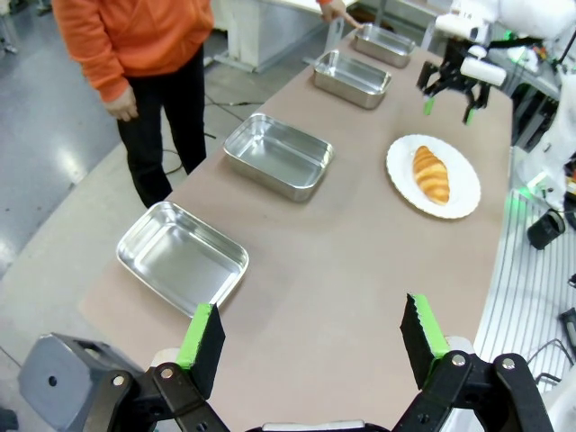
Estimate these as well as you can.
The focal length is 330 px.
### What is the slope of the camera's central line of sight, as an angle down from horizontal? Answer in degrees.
58

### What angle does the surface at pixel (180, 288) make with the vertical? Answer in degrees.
89

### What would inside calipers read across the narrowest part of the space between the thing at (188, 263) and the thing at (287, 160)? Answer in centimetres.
12.2

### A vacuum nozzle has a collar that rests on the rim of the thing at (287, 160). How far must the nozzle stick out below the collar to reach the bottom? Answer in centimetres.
5.1

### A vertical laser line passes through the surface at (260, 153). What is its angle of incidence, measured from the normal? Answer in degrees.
7

